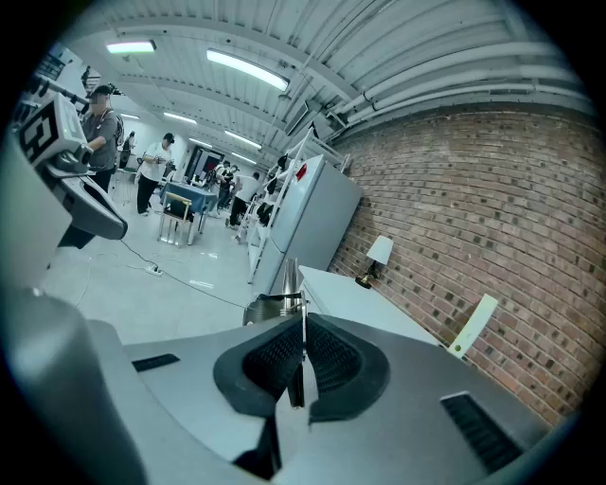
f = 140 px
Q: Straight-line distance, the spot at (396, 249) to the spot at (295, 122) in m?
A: 2.73
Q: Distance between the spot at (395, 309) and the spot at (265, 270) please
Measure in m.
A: 1.14
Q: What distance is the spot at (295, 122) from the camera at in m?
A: 2.19
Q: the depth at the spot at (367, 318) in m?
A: 0.58
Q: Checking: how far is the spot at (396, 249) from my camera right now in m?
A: 0.94
